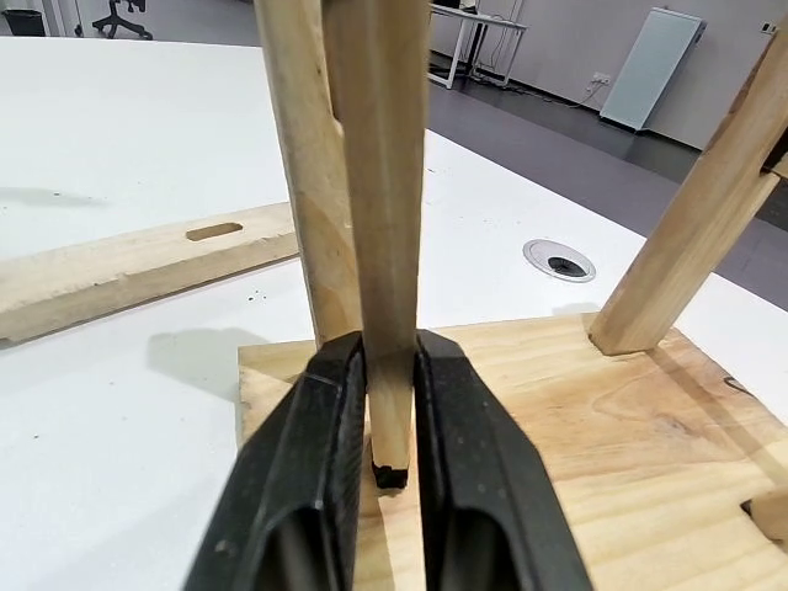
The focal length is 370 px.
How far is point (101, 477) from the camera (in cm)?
12.4
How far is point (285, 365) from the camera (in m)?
0.15
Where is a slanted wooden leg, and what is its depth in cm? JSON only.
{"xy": [727, 187], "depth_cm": 15.5}
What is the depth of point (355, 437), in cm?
7.7
